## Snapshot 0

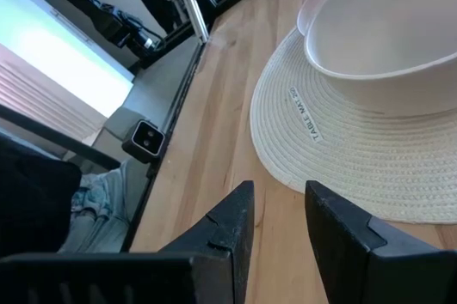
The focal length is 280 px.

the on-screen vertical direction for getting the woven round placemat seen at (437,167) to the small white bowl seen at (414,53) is up
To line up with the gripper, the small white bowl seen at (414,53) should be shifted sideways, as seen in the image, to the left.
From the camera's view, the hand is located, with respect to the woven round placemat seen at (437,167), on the left.
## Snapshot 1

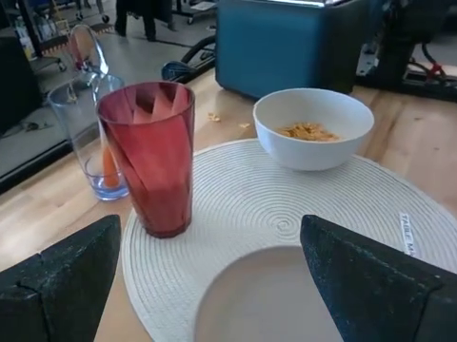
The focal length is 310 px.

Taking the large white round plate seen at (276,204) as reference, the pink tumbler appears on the left side in the photo.
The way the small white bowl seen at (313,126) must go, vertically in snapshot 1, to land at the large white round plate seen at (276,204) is down.
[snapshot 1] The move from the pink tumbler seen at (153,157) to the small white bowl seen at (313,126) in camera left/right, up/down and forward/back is 9 inches to the right, 2 inches up and 8 inches forward.
